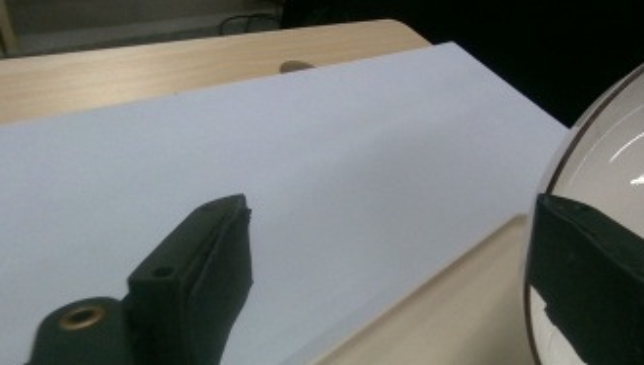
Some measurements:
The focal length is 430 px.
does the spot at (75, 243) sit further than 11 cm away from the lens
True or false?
true
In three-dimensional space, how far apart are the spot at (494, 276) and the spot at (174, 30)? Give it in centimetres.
169.5 cm
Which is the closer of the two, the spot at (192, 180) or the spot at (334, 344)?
the spot at (334, 344)
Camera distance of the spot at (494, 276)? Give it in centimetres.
30.0 cm
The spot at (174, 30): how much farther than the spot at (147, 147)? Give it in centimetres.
139.7 cm
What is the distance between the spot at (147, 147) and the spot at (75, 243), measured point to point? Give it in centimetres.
8.6 cm
